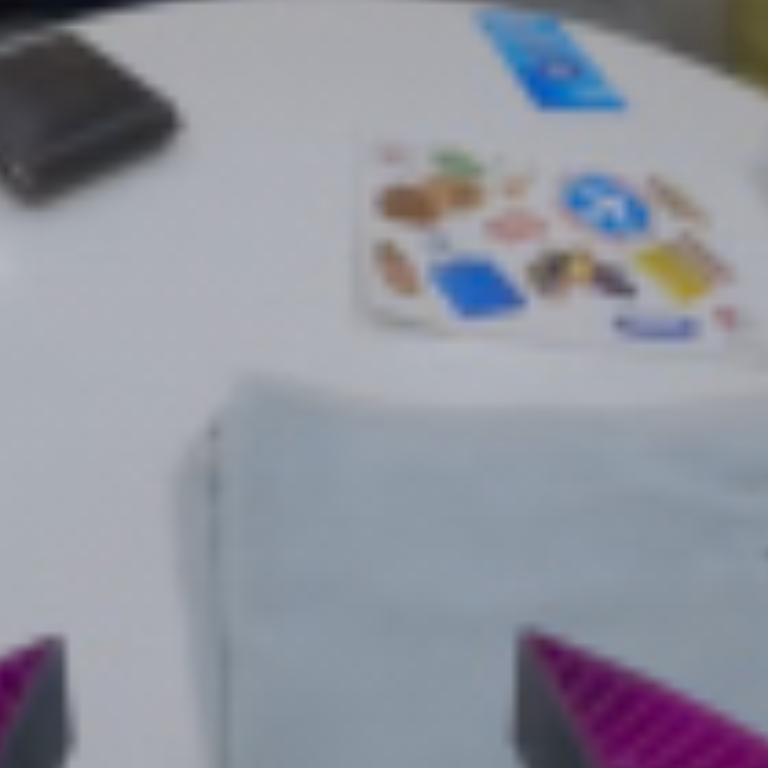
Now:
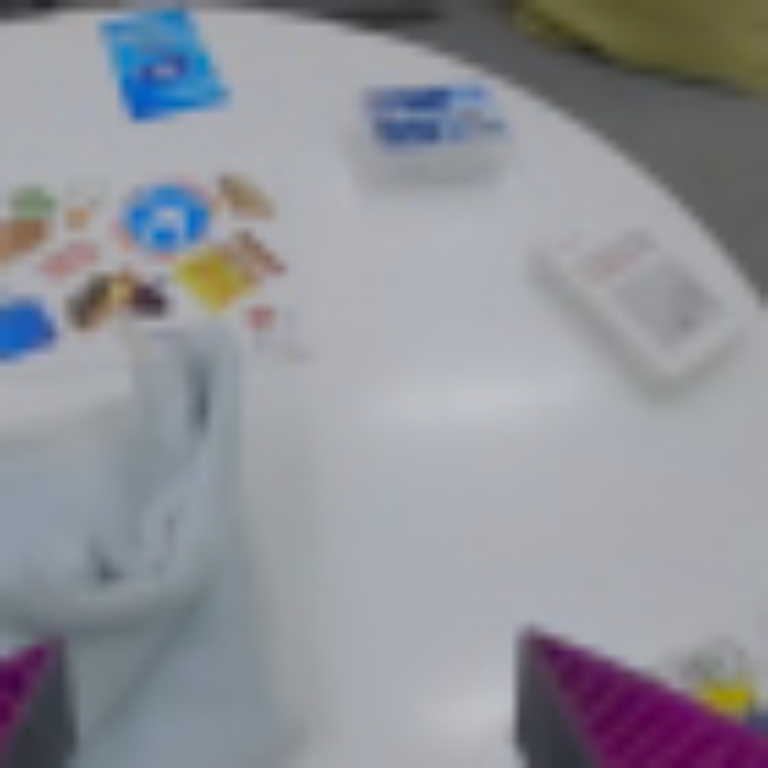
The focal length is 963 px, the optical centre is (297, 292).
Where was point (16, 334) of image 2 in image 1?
[475, 291]
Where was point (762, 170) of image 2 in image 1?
out of view
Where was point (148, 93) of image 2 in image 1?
[548, 87]
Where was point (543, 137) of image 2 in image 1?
out of view
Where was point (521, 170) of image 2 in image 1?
out of view
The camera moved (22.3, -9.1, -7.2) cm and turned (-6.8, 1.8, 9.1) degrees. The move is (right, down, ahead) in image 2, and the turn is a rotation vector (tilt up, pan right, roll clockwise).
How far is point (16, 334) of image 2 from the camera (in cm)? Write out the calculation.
In image 1: (475, 291)
Lens distortion: too large to triangulate
Depth ≈ 52.7 cm
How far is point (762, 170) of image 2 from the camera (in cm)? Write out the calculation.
In image 1: out of view, so can't triangulate
Depth ≈ 105.0 cm
